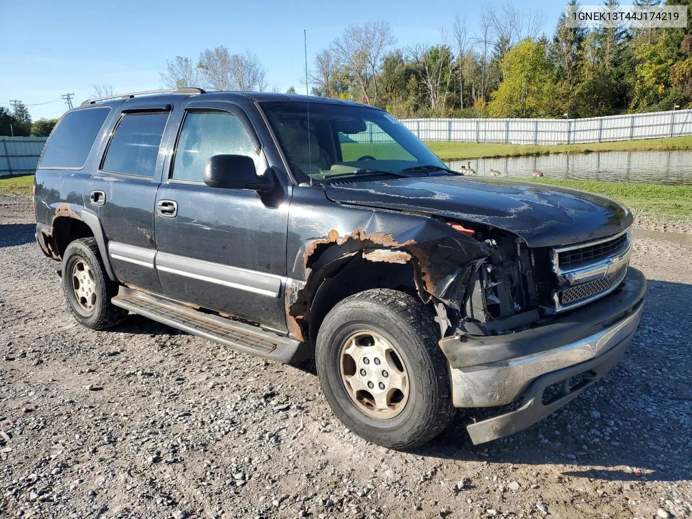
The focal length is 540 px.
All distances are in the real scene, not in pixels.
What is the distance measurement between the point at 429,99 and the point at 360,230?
6487 centimetres

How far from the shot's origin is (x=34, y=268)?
8117 millimetres

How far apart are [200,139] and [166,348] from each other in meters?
1.92

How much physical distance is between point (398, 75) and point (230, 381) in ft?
206

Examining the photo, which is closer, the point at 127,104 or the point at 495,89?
the point at 127,104

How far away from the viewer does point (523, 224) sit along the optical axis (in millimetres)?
2795

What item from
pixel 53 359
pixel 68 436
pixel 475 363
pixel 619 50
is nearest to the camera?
pixel 475 363

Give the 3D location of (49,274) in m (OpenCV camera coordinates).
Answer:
(-4.28, 0.21, 7.74)

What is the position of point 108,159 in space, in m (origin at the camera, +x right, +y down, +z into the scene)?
(-2.18, -0.92, 4.92)

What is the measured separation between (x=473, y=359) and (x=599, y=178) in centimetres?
1885

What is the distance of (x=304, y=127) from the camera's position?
13.1 ft

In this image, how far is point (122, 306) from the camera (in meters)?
4.79

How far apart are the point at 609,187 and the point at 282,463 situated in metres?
14.1

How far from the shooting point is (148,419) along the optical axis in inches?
140

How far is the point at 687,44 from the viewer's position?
54375 mm

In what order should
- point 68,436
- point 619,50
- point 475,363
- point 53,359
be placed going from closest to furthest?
point 475,363 → point 68,436 → point 53,359 → point 619,50

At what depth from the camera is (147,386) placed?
13.3ft

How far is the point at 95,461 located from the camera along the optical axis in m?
3.06

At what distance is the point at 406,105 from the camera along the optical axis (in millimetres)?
52094

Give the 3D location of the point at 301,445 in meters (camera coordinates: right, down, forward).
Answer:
(-0.27, 1.11, 3.22)

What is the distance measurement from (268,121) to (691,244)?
7.50 meters

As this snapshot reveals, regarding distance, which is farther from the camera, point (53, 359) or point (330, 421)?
point (53, 359)
